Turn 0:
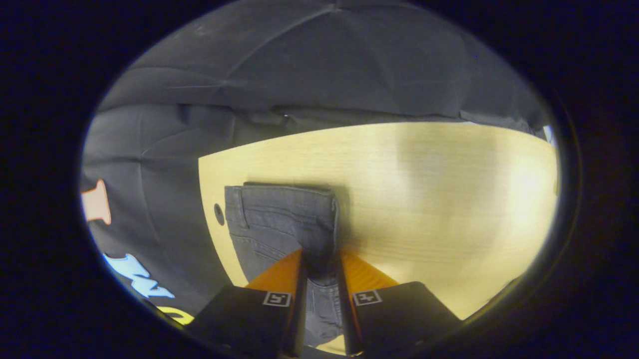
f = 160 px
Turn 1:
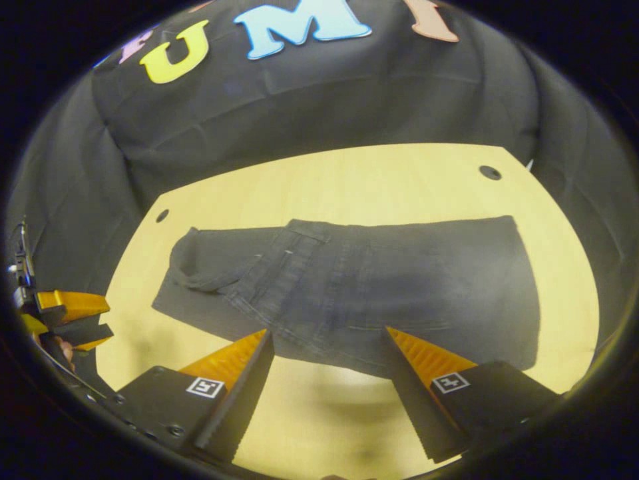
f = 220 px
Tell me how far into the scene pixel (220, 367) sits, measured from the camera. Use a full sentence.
In camera coordinates, pixel (220, 367) has a depth of 3.4 inches.
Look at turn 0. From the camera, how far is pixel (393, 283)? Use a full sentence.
Pixel (393, 283) sits 3.0 inches from the camera.
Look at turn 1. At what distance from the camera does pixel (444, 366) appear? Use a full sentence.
The z-distance from the camera to pixel (444, 366) is 3.2 inches.
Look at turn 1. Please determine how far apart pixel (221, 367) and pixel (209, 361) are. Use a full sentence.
The distance of pixel (221, 367) from pixel (209, 361) is about 0.4 inches.
